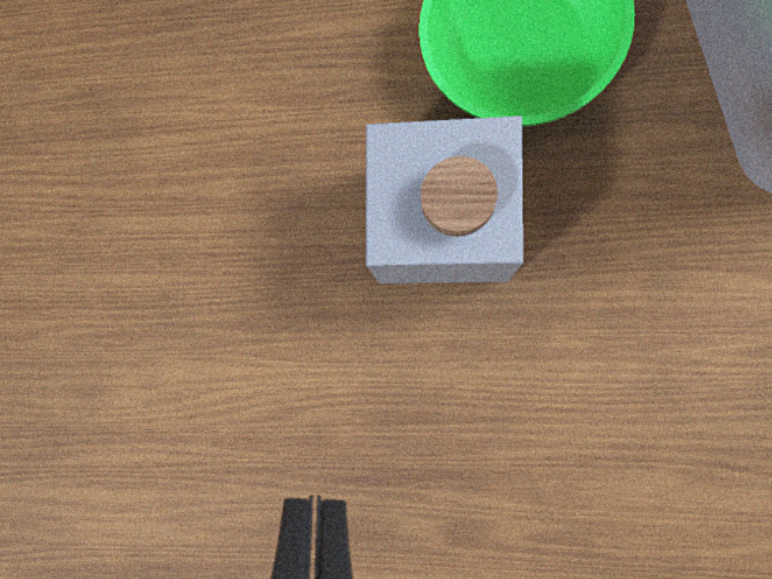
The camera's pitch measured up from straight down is 8 deg.
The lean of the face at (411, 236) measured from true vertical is 90 deg.
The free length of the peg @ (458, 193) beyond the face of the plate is 1.1 cm.
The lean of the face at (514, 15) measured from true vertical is 90 deg.
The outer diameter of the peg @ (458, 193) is 2.9 cm.
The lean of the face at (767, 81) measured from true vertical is 0 deg.
